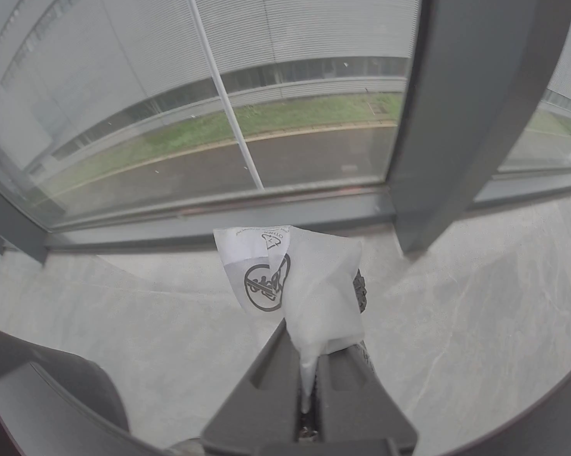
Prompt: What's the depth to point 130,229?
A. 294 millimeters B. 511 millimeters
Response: B

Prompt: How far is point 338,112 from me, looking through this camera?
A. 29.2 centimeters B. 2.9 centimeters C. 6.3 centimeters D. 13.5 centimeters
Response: A

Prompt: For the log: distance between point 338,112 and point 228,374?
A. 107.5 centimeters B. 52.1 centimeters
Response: B

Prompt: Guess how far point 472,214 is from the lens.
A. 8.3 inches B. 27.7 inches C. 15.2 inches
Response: C

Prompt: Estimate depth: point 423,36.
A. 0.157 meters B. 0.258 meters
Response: A

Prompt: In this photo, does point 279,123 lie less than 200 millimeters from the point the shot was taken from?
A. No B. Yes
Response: A

